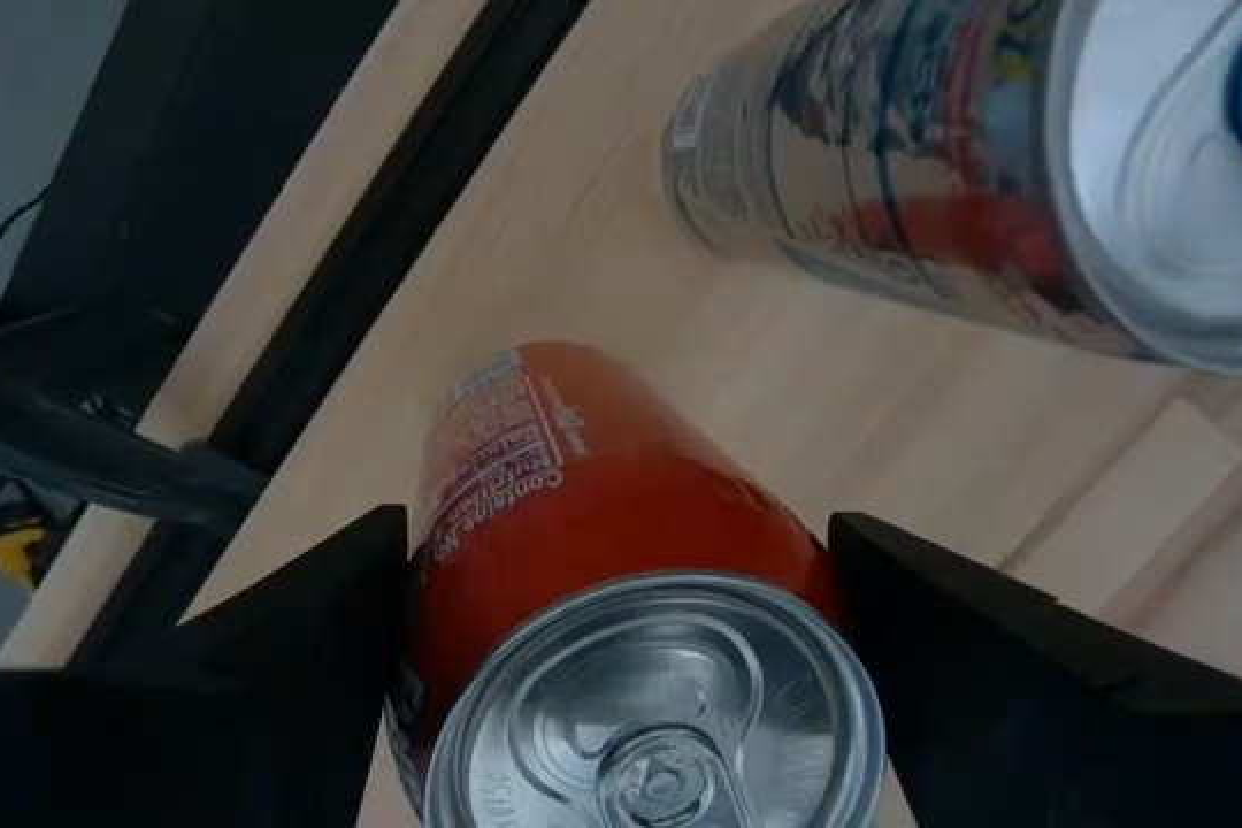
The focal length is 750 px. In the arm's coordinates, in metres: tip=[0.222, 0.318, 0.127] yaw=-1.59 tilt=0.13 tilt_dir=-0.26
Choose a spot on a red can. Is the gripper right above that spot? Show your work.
Red can: pixel (583, 493)
Going straight down, the gripper lands at: (639, 550)
Gap right in the picture: about -0.009 m
Gap up in the picture: about 0.016 m
Picture right, in the arm's axes = (cos(yaw), sin(yaw)) = (cos(-1.59), sin(-1.59)) = (-0.019, -1.000)
Picture up, in the arm's axes = (-sin(yaw), cos(yaw)) = (1.000, -0.019)
Move = gap right * picture right + gap up * picture up = -0.009 * (-0.019, -1.000) + 0.016 * (1.000, -0.019) = (0.016, 0.009) m
New position = tip + move = (0.222, 0.318) + (0.016, 0.009) = (0.238, 0.327) m
Length of the move = sqrt(0.016^2 + 0.009^2) = 0.018 m
Lined up (within 0.02 m)? 0.018 < 0.02, so yes
